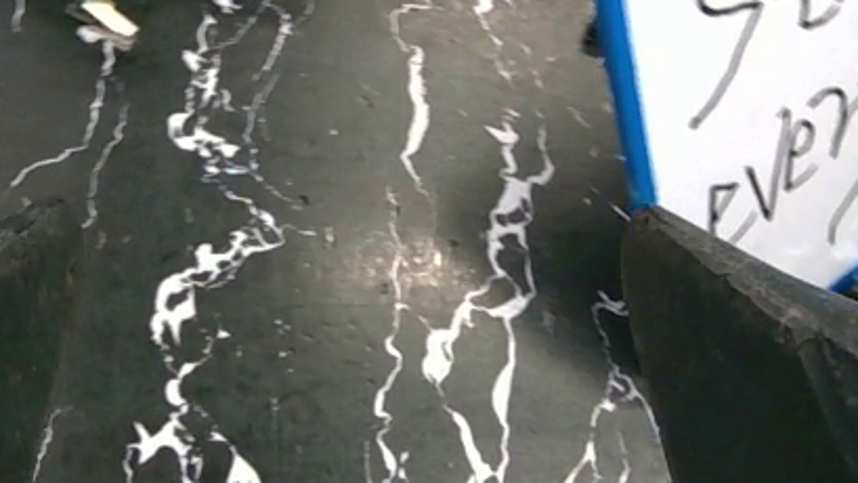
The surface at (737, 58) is 0.149 m above the table.
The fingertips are 0.219 m off the table.
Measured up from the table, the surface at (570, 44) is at 0.000 m.
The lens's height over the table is 0.367 m.
